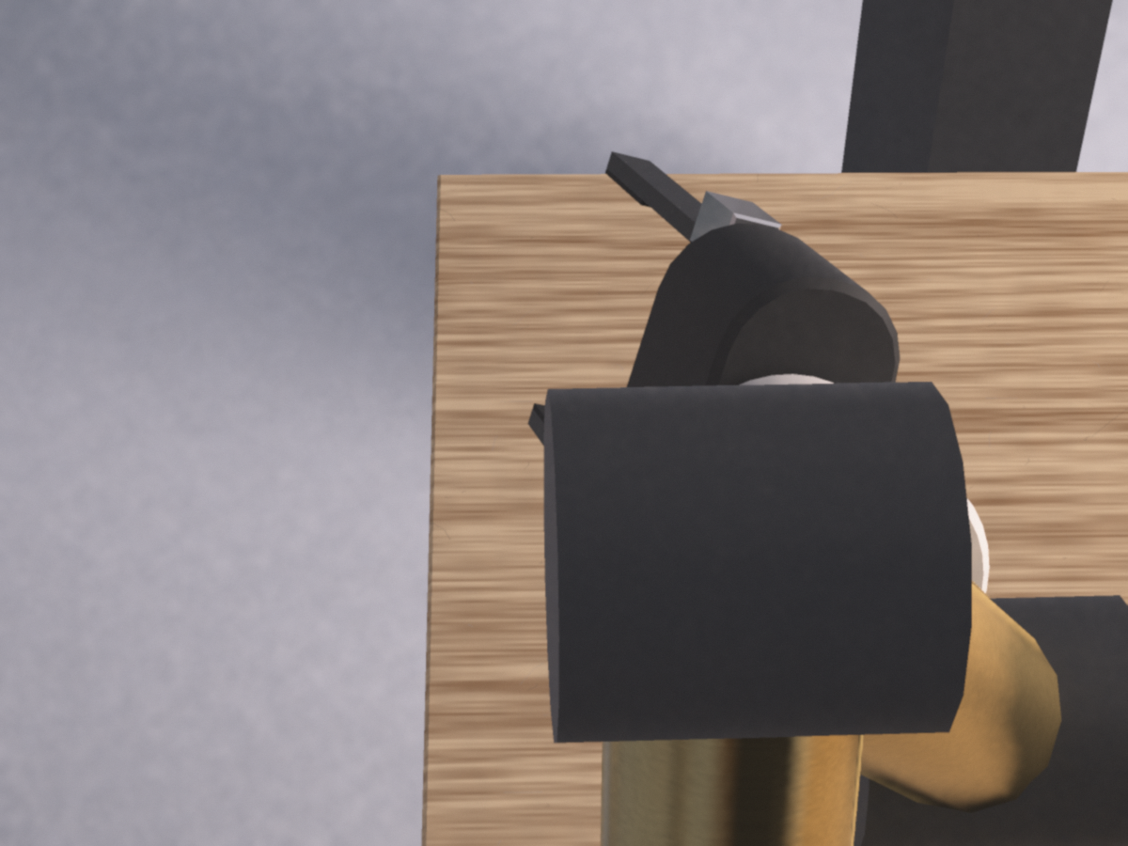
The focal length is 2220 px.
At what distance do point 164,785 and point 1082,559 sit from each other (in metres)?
0.988

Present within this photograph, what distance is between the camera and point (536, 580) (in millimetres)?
986

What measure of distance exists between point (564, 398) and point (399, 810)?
145.5cm

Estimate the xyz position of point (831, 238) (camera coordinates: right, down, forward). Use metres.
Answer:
(0.141, -0.098, 1.172)

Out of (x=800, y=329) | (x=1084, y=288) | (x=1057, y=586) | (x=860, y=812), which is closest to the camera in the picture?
(x=860, y=812)

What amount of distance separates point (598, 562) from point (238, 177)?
2103 mm

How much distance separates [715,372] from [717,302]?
0.072ft

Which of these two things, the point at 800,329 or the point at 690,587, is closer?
the point at 690,587

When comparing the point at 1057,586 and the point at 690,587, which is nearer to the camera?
the point at 690,587

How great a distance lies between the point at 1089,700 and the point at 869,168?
1605 millimetres

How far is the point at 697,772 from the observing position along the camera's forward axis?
359mm

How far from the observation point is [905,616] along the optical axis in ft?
1.105

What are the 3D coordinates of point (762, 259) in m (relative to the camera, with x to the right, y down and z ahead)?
(0.056, -0.046, 0.628)

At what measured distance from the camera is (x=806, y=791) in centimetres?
36.4

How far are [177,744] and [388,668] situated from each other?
188 millimetres

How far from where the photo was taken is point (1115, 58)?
258.2 centimetres

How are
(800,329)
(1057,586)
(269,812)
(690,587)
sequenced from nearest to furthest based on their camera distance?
(690,587) < (800,329) < (1057,586) < (269,812)

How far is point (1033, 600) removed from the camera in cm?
50.1

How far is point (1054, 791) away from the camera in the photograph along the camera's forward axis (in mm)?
479

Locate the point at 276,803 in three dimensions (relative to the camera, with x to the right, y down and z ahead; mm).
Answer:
(-229, 304, 1773)

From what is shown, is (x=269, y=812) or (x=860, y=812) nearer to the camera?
(x=860, y=812)

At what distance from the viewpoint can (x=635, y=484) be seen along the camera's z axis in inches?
13.30

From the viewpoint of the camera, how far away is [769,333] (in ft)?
2.006
